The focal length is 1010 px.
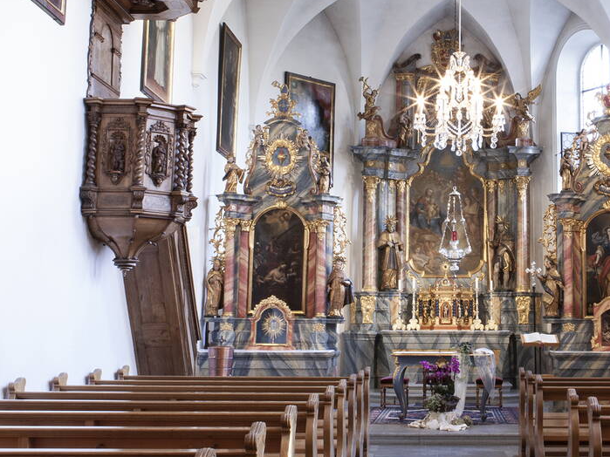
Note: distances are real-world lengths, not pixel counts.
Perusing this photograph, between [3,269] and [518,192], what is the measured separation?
12810 millimetres

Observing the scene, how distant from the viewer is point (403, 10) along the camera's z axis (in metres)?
19.0

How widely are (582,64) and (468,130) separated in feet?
17.6

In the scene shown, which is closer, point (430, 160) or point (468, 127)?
point (468, 127)

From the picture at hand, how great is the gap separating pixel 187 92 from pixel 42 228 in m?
5.70

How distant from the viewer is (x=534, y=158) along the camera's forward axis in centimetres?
1921

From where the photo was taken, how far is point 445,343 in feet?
55.8

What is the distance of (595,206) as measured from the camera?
15163mm

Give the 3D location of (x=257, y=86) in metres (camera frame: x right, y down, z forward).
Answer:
(-0.82, -2.50, 17.91)

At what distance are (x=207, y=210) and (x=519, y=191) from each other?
6.38m

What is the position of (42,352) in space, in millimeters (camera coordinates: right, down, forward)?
(-2162, 1022, 8997)

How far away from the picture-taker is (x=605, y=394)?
27.6 feet

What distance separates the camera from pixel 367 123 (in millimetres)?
19473

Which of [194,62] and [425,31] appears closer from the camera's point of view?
[194,62]

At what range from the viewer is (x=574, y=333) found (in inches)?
594

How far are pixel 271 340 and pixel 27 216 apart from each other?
24.9ft

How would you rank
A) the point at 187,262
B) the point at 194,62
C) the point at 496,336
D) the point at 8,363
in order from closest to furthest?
the point at 8,363 < the point at 187,262 < the point at 194,62 < the point at 496,336

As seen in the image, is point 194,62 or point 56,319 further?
point 194,62

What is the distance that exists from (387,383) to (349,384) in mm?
5215

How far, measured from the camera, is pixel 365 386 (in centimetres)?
1010

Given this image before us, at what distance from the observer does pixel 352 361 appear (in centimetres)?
1768

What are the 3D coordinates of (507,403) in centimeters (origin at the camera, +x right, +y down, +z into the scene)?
(308, 267, 1534)

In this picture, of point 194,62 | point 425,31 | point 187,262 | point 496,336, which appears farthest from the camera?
point 425,31
